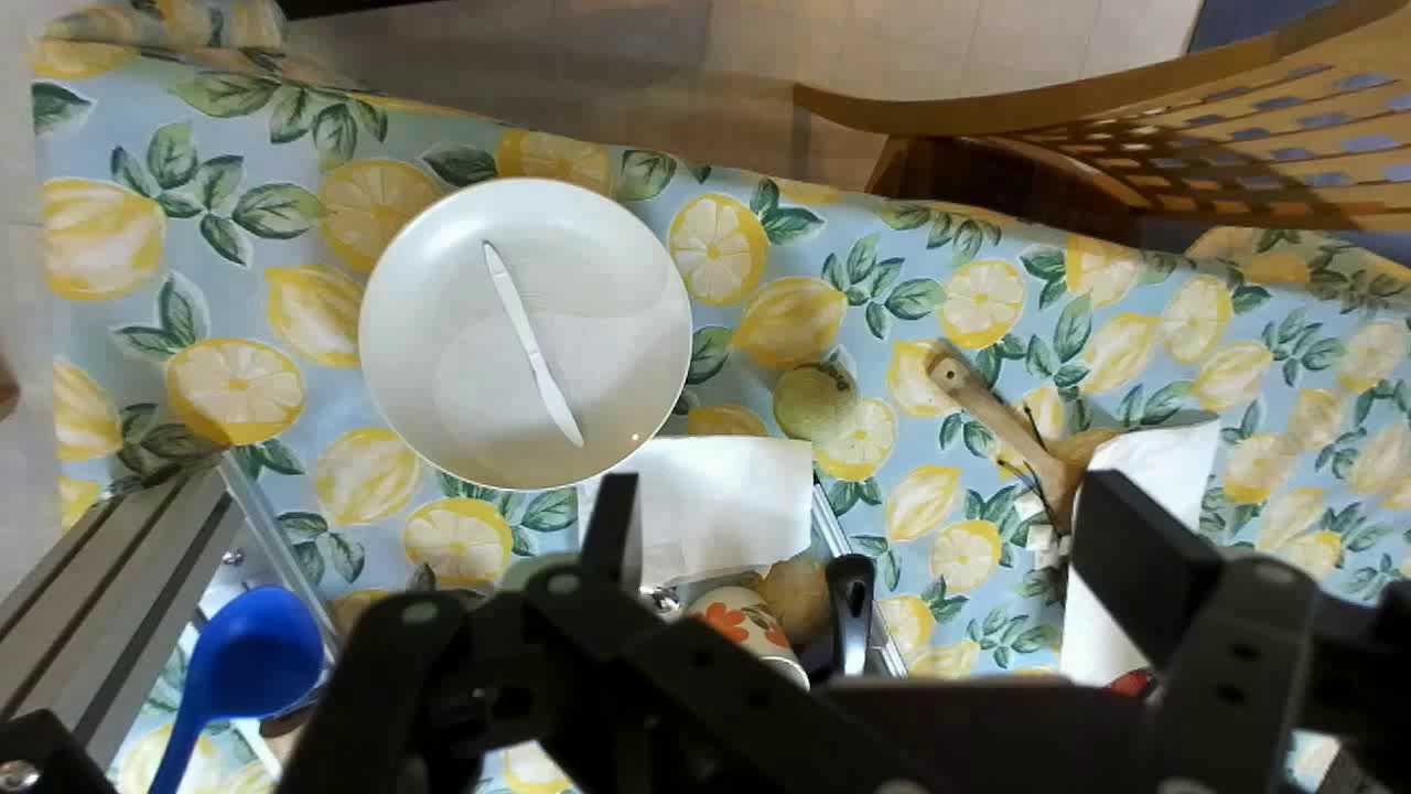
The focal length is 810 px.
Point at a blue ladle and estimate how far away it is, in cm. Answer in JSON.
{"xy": [257, 657], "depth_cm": 52.7}
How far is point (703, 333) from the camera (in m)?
0.60
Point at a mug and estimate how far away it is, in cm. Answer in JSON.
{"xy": [732, 610], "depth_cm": 64.9}
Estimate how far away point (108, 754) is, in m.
0.34
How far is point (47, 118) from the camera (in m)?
0.45
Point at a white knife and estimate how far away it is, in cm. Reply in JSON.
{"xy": [551, 393], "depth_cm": 57.7}
